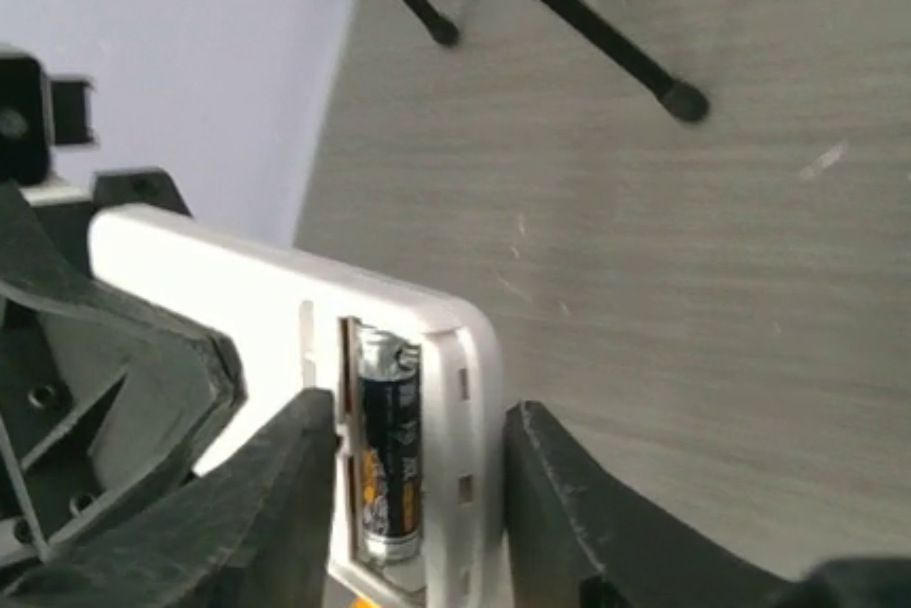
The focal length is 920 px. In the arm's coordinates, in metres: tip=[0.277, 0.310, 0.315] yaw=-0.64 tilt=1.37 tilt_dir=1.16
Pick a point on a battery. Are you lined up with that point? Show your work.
Battery: at (388, 384)
Where the gripper would land if it went straight down: (416, 415)
Gap right in the picture ≈ 0.007 m (measured parallel to the ground, though from here the point appears left of the landing spot)
Gap up in the picture ≈ 0.001 m
Picture right, in the arm's axes = (cos(yaw), sin(yaw)) = (cos(-0.64), sin(-0.64)) = (0.802, -0.597)
Picture up, in the arm's axes = (-sin(yaw), cos(yaw)) = (0.597, 0.802)
Move = gap right × picture right + gap up × picture up = 0.007 × (0.802, -0.597) + 0.001 × (0.597, 0.802) = (0.006, -0.003) m
New position = tip + move = (0.277, 0.310) + (0.006, -0.003) = (0.283, 0.307) m
Length of the move = √(0.006² + (-0.003)²) = 0.007 m
Lined up (within 0.02 m)? 0.007 < 0.02, so yes
